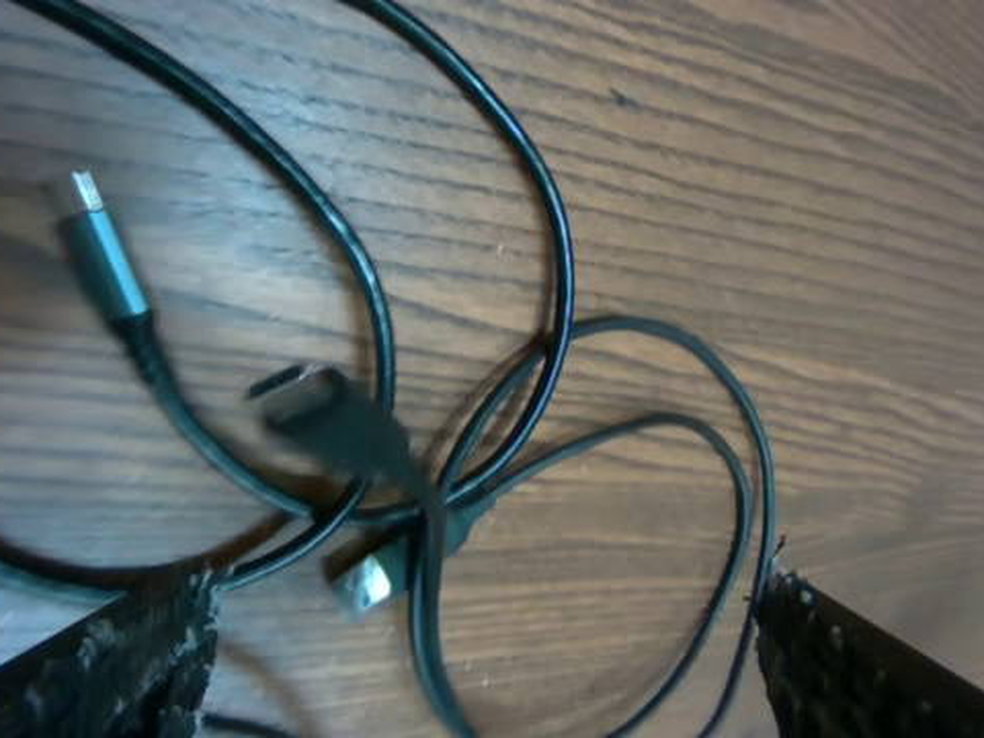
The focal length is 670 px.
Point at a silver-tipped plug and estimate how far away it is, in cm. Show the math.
Location: (89, 234)
Edges: (62, 179), (127, 316)
Size in the image = √((127 - 62)² + (316 - 179)²) = 152 px
Real size ≈ 2.8 cm
Depth = focal length × real size / size in the image = 670 × 2.8 / 152 = 12.3 cm
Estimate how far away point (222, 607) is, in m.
0.159
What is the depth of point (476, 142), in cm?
17.0
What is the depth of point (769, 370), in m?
0.249
